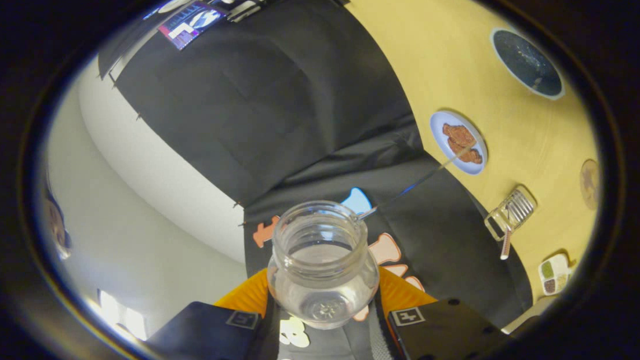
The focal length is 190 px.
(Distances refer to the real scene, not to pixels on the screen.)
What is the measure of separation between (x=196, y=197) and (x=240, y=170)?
67.2cm

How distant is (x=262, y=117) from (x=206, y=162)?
0.525 metres

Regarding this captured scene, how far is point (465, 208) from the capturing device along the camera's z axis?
0.548m

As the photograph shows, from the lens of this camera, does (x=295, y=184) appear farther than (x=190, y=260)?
No

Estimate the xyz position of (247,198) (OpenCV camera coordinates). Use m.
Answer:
(-0.612, 0.173, 1.524)

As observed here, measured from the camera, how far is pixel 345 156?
1187 mm

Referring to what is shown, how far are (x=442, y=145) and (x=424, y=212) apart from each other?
321 millimetres

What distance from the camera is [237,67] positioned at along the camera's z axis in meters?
0.654

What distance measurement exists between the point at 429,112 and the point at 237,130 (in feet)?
3.082

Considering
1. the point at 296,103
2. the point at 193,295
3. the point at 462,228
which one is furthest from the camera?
the point at 193,295

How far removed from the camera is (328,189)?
3.556 ft

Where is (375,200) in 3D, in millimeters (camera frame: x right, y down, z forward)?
(253, 105, 839)

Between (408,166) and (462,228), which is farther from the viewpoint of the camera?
(408,166)

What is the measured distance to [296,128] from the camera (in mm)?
1072

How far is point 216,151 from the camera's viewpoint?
3.426ft

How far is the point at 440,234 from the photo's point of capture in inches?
22.00

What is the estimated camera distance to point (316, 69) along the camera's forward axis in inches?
30.82

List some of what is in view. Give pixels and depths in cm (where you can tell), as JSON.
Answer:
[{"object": "black cloth wall", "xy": [252, 102], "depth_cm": 85.6}, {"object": "clear bottle", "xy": [322, 265]}, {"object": "yellow table", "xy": [461, 56]}]
